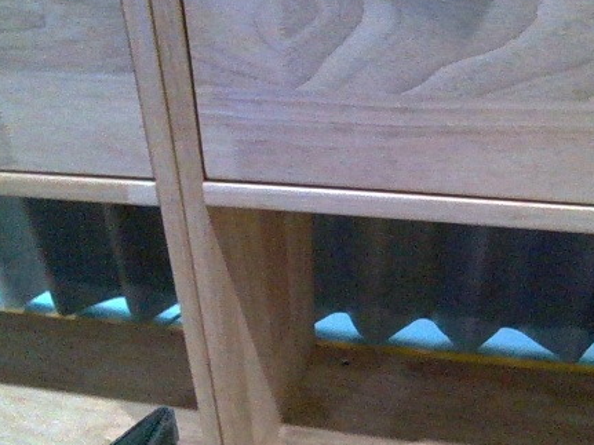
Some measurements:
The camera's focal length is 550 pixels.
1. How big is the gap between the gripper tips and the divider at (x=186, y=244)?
13.8 in away.
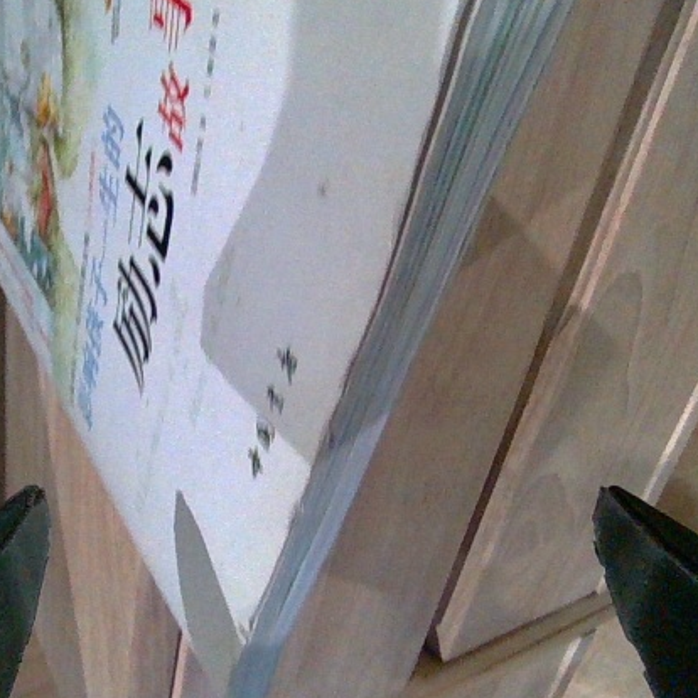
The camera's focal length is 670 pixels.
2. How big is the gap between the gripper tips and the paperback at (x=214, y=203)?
2.1 in away.
